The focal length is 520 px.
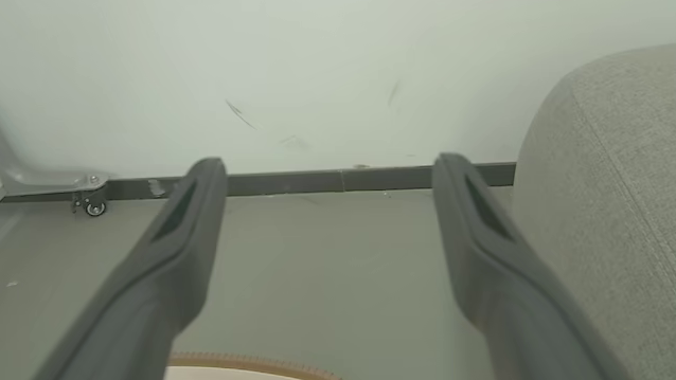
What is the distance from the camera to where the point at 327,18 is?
30.41 inches

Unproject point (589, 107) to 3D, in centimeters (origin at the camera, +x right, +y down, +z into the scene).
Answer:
(21.1, -7.0, 45.2)

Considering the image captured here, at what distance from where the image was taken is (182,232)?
0.089 m

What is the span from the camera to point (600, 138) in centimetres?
41.8

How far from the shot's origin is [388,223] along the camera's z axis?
885mm

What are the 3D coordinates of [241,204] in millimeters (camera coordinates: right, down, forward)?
(-178, 27, 965)

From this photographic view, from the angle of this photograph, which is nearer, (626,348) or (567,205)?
(626,348)

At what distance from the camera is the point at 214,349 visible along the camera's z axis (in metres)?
0.728

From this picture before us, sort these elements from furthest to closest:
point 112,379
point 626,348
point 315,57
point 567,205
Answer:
point 315,57 > point 567,205 > point 626,348 > point 112,379

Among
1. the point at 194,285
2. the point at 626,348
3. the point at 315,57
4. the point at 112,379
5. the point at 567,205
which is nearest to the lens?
the point at 112,379

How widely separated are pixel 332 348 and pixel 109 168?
1.935 ft

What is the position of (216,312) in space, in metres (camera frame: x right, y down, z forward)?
(-0.179, 0.181, 0.781)

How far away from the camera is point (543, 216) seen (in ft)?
1.583

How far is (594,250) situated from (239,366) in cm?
33.4

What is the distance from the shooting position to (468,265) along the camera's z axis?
9.0 centimetres

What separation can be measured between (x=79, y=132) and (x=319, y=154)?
459mm

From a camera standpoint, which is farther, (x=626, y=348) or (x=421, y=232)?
(x=421, y=232)

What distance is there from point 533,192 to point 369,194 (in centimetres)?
44.8

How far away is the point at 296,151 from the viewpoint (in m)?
0.934

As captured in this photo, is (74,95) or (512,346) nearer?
(512,346)

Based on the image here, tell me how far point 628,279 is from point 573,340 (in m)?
0.303

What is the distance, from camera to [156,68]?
0.860 m

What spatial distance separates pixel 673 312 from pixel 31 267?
0.953 meters
